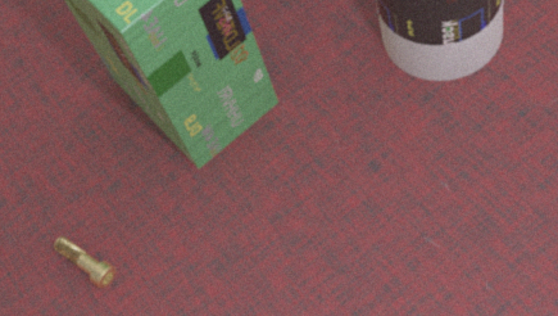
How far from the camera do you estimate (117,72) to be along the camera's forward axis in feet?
2.049

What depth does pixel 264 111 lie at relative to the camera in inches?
24.83

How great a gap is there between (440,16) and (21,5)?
327mm

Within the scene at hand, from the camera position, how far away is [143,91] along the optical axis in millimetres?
584

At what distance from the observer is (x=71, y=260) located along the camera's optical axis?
0.601 metres

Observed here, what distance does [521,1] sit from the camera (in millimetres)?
636

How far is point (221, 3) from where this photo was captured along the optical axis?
52.7cm

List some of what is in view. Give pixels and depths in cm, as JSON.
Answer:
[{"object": "box", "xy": [158, 10], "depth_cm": 49.7}, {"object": "bolt", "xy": [86, 262], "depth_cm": 59.4}]

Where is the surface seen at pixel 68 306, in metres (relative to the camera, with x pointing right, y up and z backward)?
(-0.129, -0.091, -0.597)

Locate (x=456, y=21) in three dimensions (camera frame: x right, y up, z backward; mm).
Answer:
(101, 78, -565)

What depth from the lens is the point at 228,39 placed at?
21.79 inches

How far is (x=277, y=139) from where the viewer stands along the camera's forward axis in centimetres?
62.3
